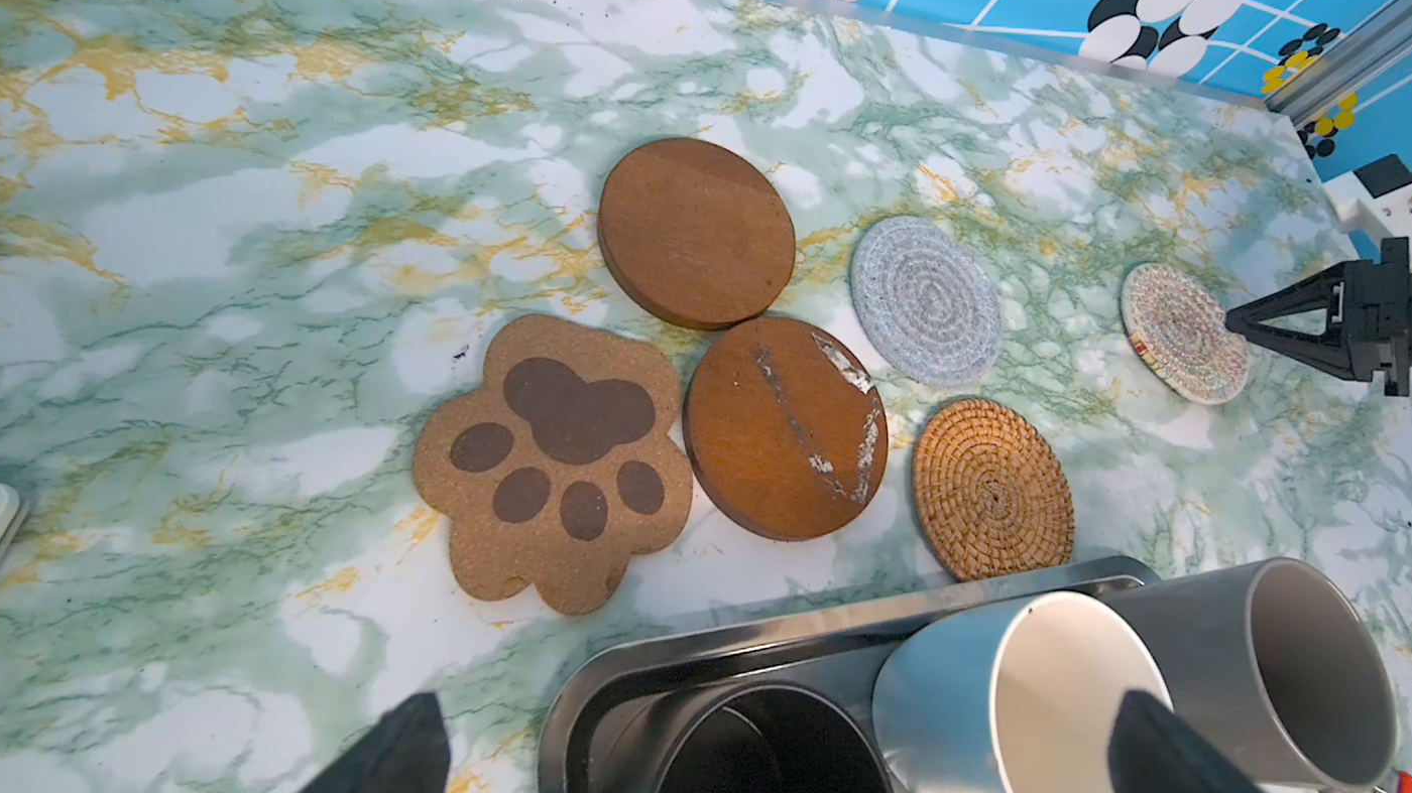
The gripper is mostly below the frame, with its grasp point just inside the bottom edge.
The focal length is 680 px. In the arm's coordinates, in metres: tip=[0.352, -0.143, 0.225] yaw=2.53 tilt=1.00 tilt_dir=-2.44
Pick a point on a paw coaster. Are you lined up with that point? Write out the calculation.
Paw coaster: pixel (550, 464)
Going straight down, the gripper lands at: (575, 726)
Offset right in the picture ~ -0.023 m
Offset up in the picture ~ 0.095 m
Picture right, in the arm's axes = (cos(yaw), sin(yaw)) = (cos(2.53), sin(2.53)) = (-0.819, 0.574)
Picture up, in the arm's axes = (-sin(yaw), cos(yaw)) = (-0.574, -0.819)
Move = offset right * picture right + offset up * picture up = -0.023 * (-0.819, 0.574) + 0.095 * (-0.574, -0.819) = (-0.036, -0.091) m
Goal = tip + move = (0.352, -0.143) + (-0.036, -0.091) = (0.316, -0.234) m
Distance to move = sqrt((-0.036)**2 + (-0.091)**2) = 0.098 m
Lined up (within 0.02 m)? 0.098 >= 0.02, so no
